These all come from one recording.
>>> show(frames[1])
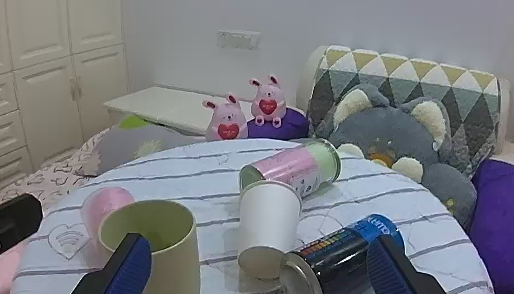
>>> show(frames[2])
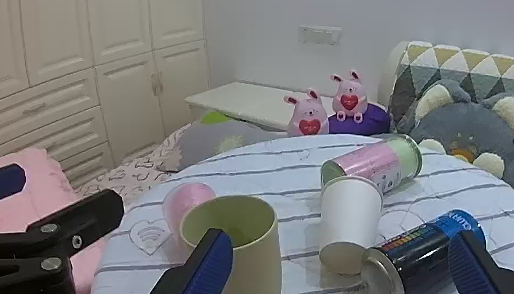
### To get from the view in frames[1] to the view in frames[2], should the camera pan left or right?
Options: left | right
left

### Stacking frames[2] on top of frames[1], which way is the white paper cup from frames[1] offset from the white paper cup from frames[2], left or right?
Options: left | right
left

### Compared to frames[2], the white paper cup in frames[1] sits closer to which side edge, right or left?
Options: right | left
left

